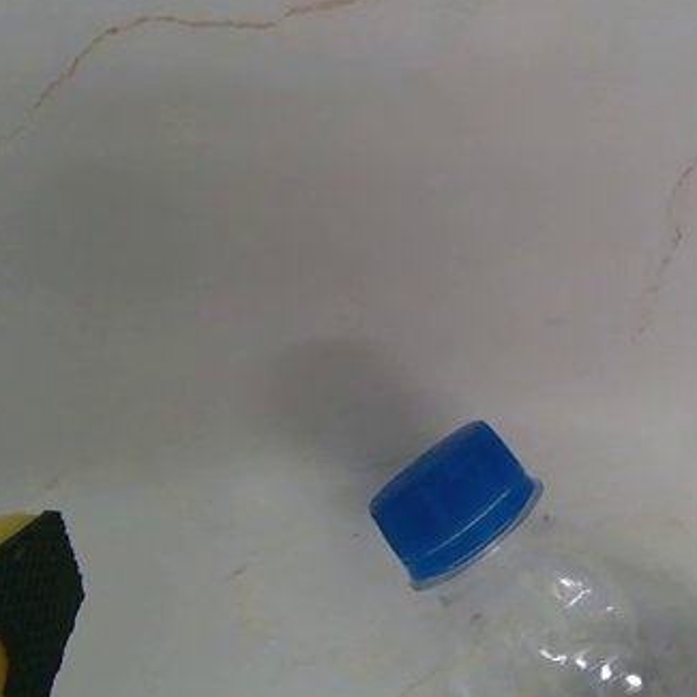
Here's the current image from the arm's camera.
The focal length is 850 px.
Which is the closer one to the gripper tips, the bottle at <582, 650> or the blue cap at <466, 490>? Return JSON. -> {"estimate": "blue cap"}
